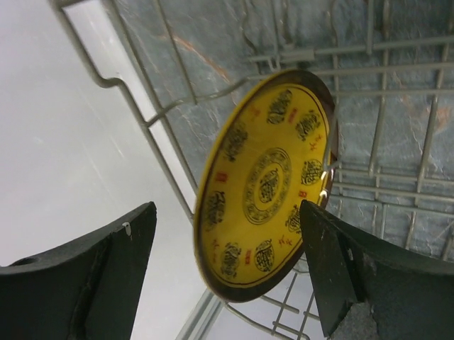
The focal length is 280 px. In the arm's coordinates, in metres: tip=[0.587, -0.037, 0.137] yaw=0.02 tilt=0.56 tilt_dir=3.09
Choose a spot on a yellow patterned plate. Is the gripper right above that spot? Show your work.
Yellow patterned plate: at (264, 166)
Going straight down, the gripper lands at: (261, 161)
Gap right in the image: about -0.001 m
Gap up in the image: about -0.011 m
Image right, in the arm's axes = (cos(yaw), sin(yaw)) = (cos(0.02), sin(0.02)) = (1.000, 0.020)
Image up, in the arm's axes = (-sin(yaw), cos(yaw)) = (-0.020, 1.000)
Move = gap right * image right + gap up * image up = -0.001 * (1.000, 0.020) + (-0.011) * (-0.020, 1.000) = (-0.001, -0.011) m
Goal = tip + move = (0.587, -0.037) + (-0.001, -0.011) = (0.586, -0.048) m
Distance to move = sqrt((-0.001)^2 + (-0.011)^2) = 0.011 m
Lined up (within 0.02 m)? 0.011 < 0.02, so yes
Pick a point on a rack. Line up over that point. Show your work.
Rack: at (391, 197)
Going straight down, the gripper lands at: (261, 161)
Gap right in the image: about 0.089 m
Gap up in the image: about -0.066 m
Image right, in the arm's axes = (cos(yaw), sin(yaw)) = (cos(0.02), sin(0.02)) = (1.000, 0.020)
Image up, in the arm's axes = (-sin(yaw), cos(yaw)) = (-0.020, 1.000)
Move = gap right * image right + gap up * image up = 0.089 * (1.000, 0.020) + (-0.066) * (-0.020, 1.000) = (0.090, -0.064) m
Goal = tip + move = (0.587, -0.037) + (0.090, -0.064) = (0.677, -0.101) m
Distance to move = sqrt(0.090^2 + (-0.064)^2) = 0.110 m
Lined up before the move (within 0.02 m)? 0.110 >= 0.02, so no
